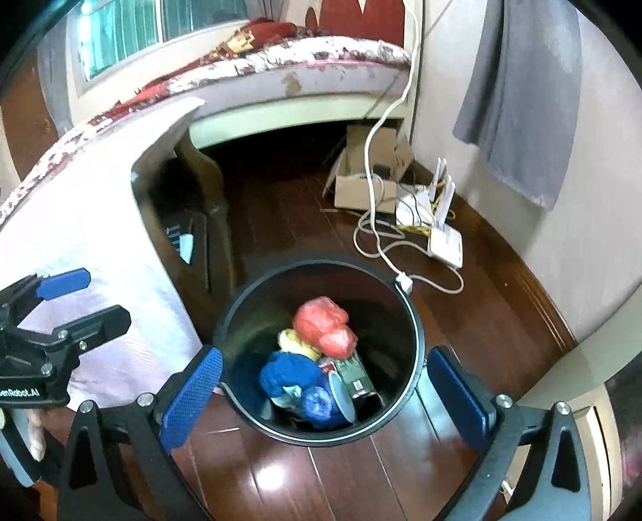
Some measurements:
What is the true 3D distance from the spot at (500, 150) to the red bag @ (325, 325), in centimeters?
~48.5 cm

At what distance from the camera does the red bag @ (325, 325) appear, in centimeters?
Looks like 36.1 cm.

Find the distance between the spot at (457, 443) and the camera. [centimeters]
Depth: 35.8 cm.

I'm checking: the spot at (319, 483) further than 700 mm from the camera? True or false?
False.

